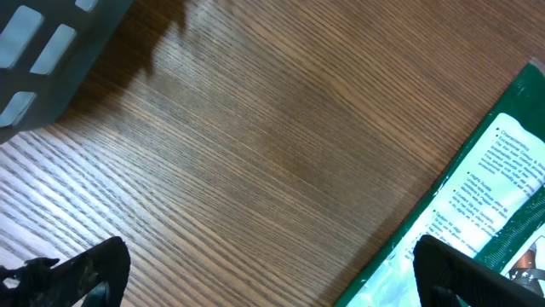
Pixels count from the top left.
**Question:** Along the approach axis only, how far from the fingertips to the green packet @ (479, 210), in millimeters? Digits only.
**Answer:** 77

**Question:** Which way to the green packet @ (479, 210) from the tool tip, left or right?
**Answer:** right

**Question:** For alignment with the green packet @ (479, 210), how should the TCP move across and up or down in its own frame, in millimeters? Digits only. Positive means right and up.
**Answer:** [138, -41]

